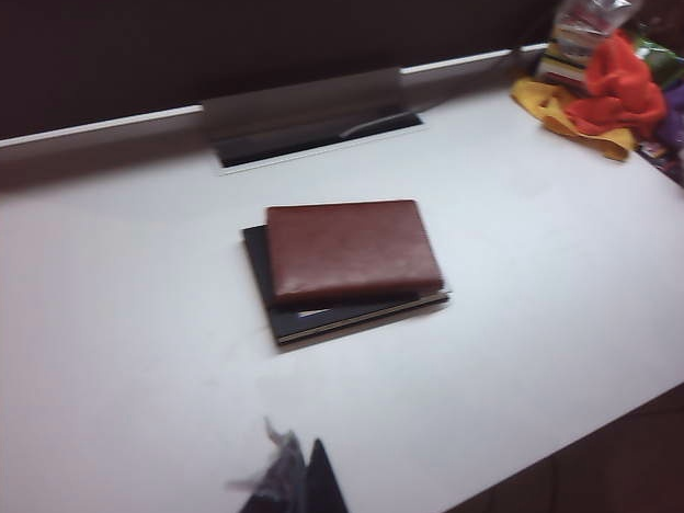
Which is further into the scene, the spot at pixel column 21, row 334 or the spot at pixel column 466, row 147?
spot at pixel column 466, row 147

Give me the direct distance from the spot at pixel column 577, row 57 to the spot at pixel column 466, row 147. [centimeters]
28.2

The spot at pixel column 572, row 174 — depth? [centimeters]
86.3

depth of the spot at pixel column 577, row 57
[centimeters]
92.1

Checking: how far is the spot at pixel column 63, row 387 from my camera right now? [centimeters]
56.0

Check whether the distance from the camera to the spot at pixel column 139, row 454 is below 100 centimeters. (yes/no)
yes

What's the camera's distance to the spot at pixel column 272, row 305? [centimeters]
62.1

